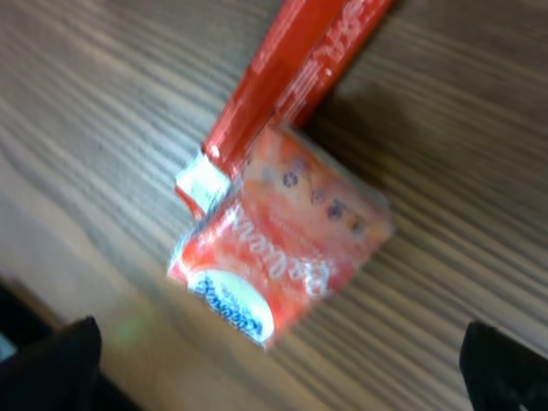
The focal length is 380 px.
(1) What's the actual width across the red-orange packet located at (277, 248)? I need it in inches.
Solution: 1.9 inches.
